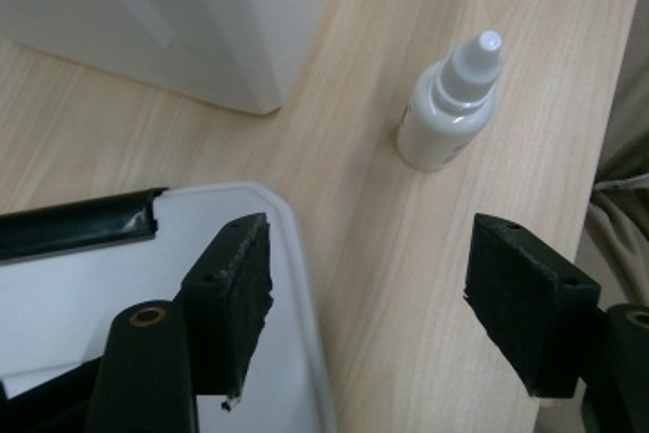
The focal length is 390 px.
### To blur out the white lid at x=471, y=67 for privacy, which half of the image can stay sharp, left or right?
Left

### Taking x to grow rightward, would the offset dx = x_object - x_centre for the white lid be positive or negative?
Positive

